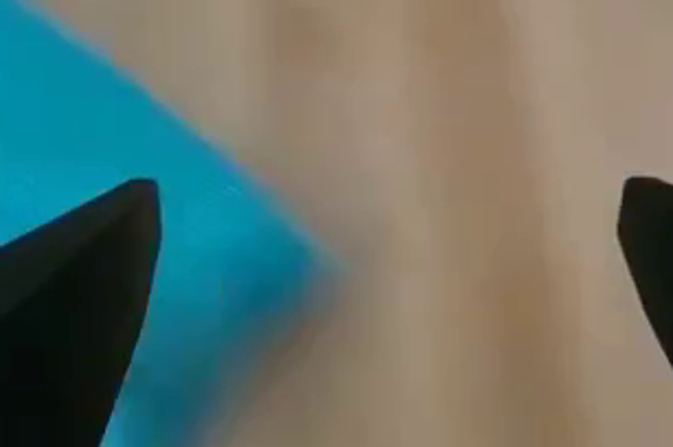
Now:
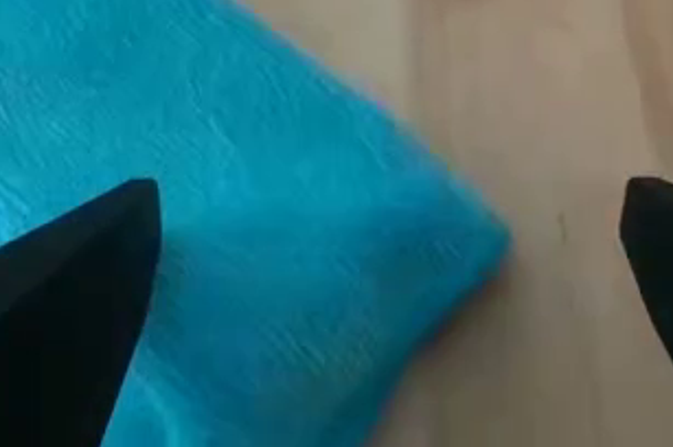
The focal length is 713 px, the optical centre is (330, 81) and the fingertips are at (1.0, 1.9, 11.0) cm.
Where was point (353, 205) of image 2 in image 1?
[224, 240]
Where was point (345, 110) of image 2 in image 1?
[212, 159]
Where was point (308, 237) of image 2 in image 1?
[189, 272]
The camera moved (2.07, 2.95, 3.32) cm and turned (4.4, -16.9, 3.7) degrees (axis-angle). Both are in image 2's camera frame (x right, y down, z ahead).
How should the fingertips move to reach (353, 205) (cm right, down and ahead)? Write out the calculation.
In image 1: (224, 240)
Lens distortion: small
Without the rotation = (224, 240) rotated by (-4.4, 16.9, -3.7) degrees = (448, 299)
Shift in x = 448 - 353 = 95 px
Pixels from centre = 448 - 330 = 118 px
Depth = (focal length × move right - pixels from centre × move ahead) / shift = (713 × 2.07 - 118 × 3.32) / 95 = (1475.91 - 391.76) / 95 = 1084.15 / 95 = 11.4 cm
Right of the camera = (x - centre x) × depth / focal length = (353 - 330) × 11.4 / 713 = 0.4 cm
Down from the camera = (y - centre y) × depth / focal length = (205 - 81) × 11.4 / 713 = 2.0 cm
Offset = (right, down, depth) - fingertips = (0.4, 2.0, 11.4) - (1.0, 1.9, 11.0) = (-0.6, 0.1, 0.4) cm
Would the fingertips close on that exact spot? yes
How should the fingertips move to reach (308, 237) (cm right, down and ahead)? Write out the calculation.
In image 1: (189, 272)
Lens distortion: small
Without the rotation = (189, 272) rotated by (-4.4, 16.9, -3.7) degrees = (415, 332)
Shift in x = 415 - 308 = 107 px
Pixels from centre = 415 - 330 = 85 px
Depth = (focal length × move right - pixels from centre × move ahead) / shift = (713 × 2.07 - 85 × 3.32) / 107 = (1475.91 - 282.2) / 107 = 1193.71 / 107 = 11.2 cm
Right of the camera = (x - centre x) × depth / focal length = (308 - 330) × 11.2 / 713 = -0.3 cm
Down from the camera = (y - centre y) × depth / focal length = (237 - 81) × 11.2 / 713 = 2.5 cm
Offset = (right, down, depth) - fingertips = (-0.3, 2.5, 11.2) - (1.0, 1.9, 11.0) = (-1.3, 0.6, 0.2) cm
Would the fingertips close on that exact spot? yes
